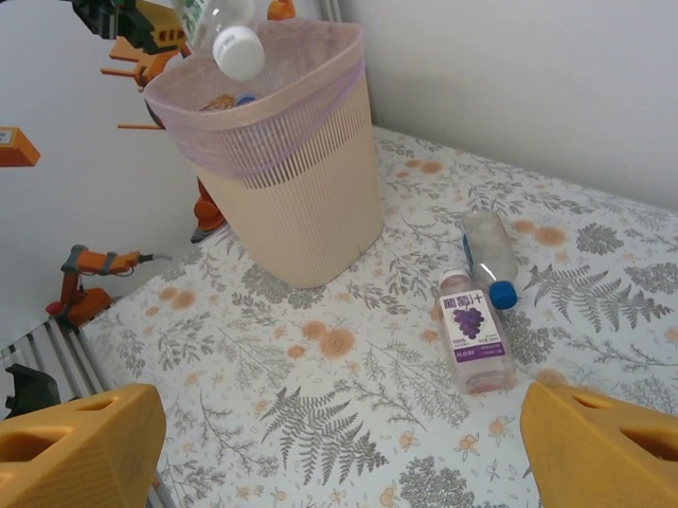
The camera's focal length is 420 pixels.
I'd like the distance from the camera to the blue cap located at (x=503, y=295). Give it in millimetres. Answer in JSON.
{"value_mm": 499}
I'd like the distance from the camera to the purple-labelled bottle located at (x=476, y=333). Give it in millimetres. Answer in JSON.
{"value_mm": 466}
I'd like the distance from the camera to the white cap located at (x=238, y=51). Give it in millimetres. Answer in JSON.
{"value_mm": 343}
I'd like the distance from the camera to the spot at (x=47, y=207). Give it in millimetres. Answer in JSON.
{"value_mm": 651}
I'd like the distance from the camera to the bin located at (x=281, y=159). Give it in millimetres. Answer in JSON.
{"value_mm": 469}
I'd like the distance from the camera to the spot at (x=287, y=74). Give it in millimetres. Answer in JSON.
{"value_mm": 649}
